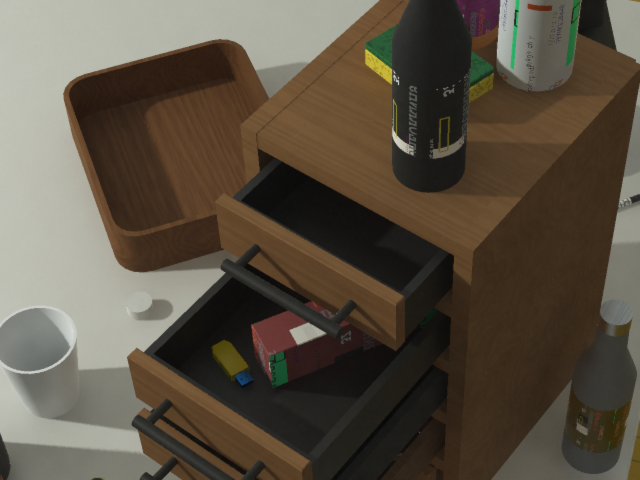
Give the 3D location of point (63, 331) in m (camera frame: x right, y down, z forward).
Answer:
(-0.271, 0.097, 1.554)

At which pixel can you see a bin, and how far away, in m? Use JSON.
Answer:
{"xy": [164, 147], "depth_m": 1.824}

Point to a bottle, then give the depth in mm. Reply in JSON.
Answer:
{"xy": [601, 394], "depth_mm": 1396}

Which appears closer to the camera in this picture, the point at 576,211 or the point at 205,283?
the point at 576,211

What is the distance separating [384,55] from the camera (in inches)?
49.71

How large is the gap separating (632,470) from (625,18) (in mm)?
811

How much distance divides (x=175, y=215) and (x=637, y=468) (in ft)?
3.38

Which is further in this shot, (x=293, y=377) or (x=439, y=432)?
(x=439, y=432)

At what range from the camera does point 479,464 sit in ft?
4.72

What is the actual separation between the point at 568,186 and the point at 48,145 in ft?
2.62

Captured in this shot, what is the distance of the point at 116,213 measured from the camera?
69.10 inches

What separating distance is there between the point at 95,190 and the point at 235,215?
0.53 meters

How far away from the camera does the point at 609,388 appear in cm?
139.1

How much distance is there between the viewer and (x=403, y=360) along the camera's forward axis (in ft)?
4.00

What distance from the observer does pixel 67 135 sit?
1848mm

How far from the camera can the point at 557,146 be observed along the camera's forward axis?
47.99 inches

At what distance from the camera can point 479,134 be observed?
1.23 metres

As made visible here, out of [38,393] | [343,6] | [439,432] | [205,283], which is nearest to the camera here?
[439,432]

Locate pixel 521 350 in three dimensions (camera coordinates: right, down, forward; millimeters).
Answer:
(189, 104, 1378)
